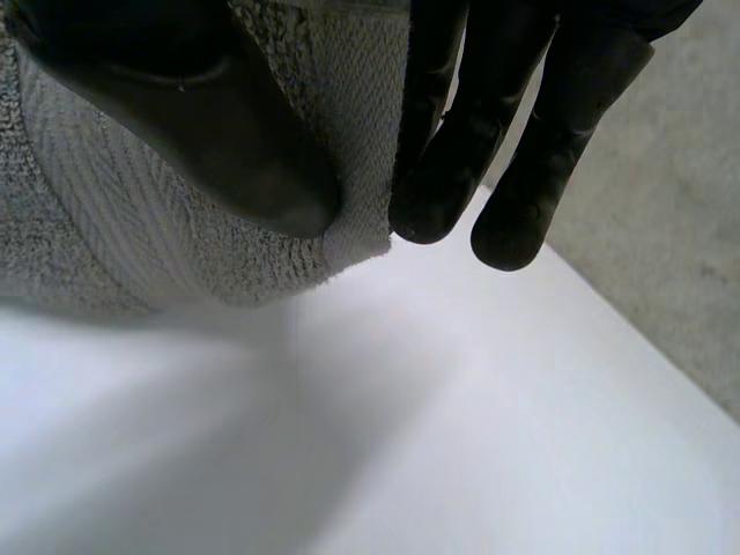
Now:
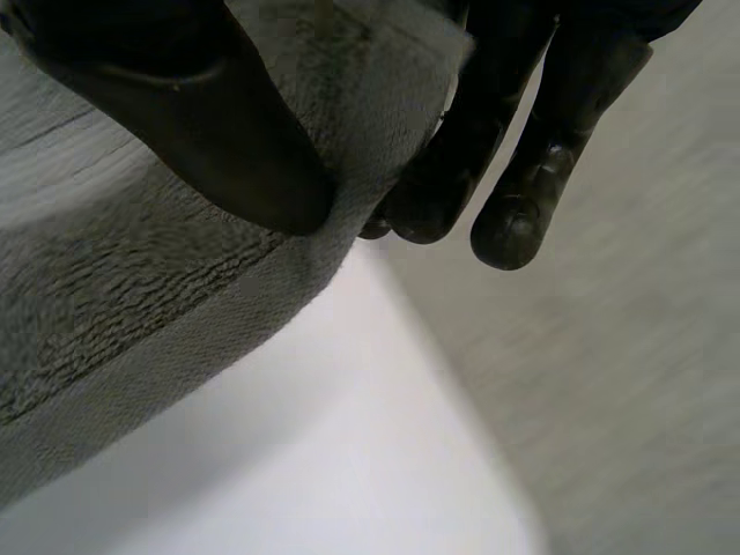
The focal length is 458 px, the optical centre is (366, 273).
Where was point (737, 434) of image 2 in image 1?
out of view
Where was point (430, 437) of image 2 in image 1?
[644, 385]
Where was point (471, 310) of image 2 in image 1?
[642, 258]
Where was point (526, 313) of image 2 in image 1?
[708, 247]
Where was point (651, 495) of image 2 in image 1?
out of view
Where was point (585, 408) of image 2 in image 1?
out of view
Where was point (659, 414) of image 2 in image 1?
out of view
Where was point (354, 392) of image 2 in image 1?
[567, 348]
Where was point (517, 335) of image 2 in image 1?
[703, 272]
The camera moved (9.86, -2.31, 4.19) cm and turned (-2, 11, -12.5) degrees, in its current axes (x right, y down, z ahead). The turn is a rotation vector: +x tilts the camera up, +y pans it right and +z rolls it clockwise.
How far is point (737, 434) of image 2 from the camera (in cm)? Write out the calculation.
Same point in image 1: out of view, so can't triangulate
Depth by eye ≈ 47.8 cm
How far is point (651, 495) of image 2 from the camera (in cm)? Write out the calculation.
Same point in image 1: out of view, so can't triangulate
Depth by eye ≈ 51.9 cm
